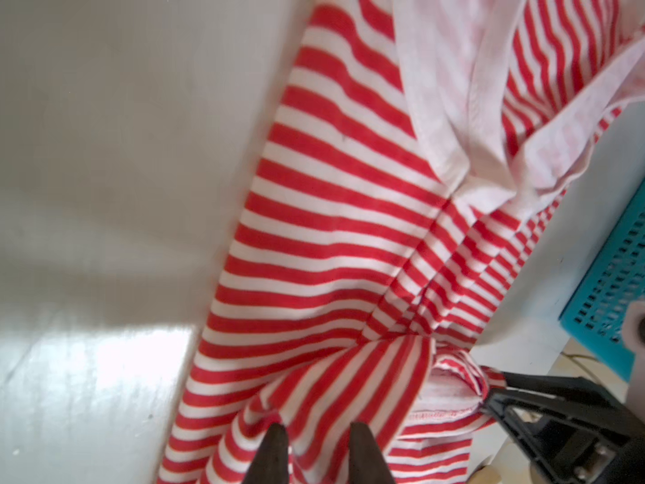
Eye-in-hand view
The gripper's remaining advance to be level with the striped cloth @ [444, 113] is 52 mm.
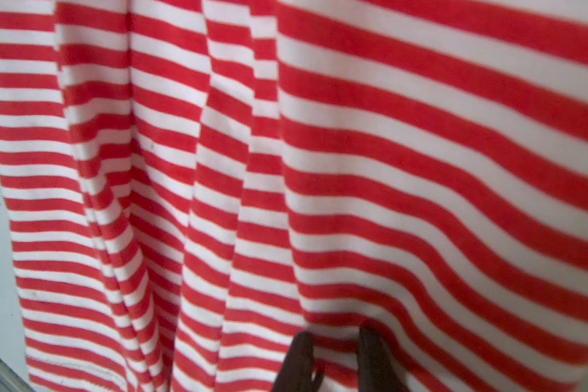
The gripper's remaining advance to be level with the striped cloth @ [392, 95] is 7 mm.
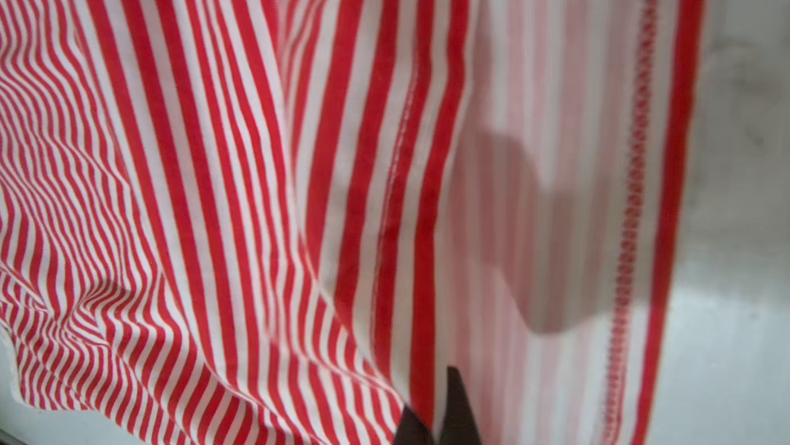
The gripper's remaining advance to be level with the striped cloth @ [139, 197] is 81 mm.
